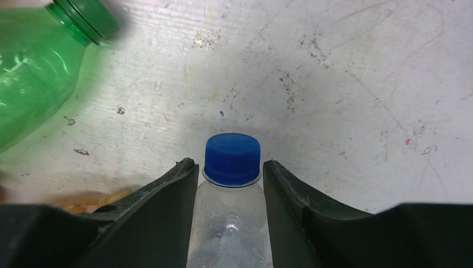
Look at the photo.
(1) Quick check: width of the blue cap? Use a full sentence.
Solution: The blue cap is approximately 3.1 cm in width.
(2) How far from the blue cap located at (232, 158) is the green bottle located at (33, 67)? Use a full sentence.
Solution: The distance from the green bottle to the blue cap is 11.1 cm.
